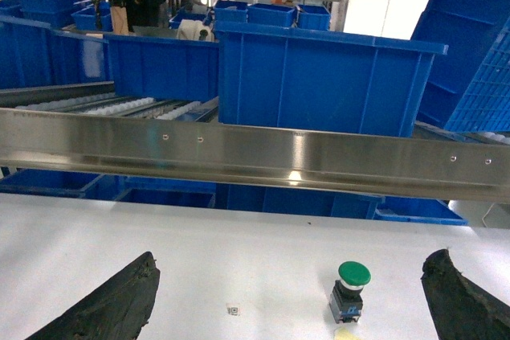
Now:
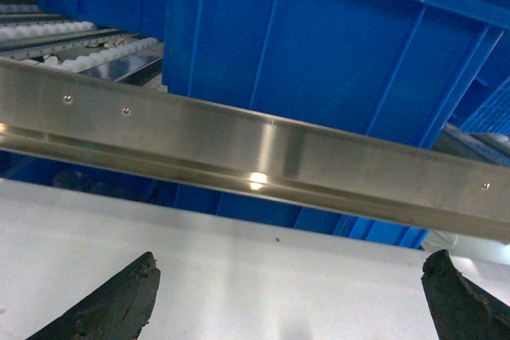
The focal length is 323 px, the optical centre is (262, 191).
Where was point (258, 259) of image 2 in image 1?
[297, 235]
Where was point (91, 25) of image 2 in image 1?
[152, 99]
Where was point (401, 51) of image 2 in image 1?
[369, 77]
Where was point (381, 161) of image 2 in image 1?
[371, 149]
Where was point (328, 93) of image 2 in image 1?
[328, 110]
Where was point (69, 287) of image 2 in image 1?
[173, 257]
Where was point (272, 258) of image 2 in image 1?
[307, 234]
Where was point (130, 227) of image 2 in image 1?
[205, 222]
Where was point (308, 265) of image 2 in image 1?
[334, 237]
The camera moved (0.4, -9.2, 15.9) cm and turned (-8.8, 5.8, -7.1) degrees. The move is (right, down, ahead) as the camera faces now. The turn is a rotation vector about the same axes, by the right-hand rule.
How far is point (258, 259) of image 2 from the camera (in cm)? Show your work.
Match in image 1: (297, 235)
Lens distortion: small
Corrected for the turn = (297, 235) rotated by (8.8, -5.8, 7.1) degrees = (261, 187)
Disparity in y = 187 - 259 = -72 px
Pixels from centre = 187 - 191 = -4 px
Depth = (focal length * move down - pixels from centre * move ahead) / disparity = (323 * (-9.2) - (-4) * 15.9) / (-72) = (-2971.6 - (-63.6)) / (-72) = -2908 / (-72) = 40.4 cm
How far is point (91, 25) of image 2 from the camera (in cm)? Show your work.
Match in image 1: (152, 99)
Lens distortion: small
Corrected for the turn = (152, 99) rotated by (8.8, -5.8, 7.1) degrees = (123, 21)
Disparity in x = 123 - 91 = 32 px
Pixels from centre = 123 - 262 = -139 px
Depth = (focal length * move right - pixels from centre * move ahead) / disparity = (323 * 0.4 - (-139) * 15.9) / 32 = (129.2 - (-2210.1)) / 32 = 2339.3 / 32 = 73.1 cm
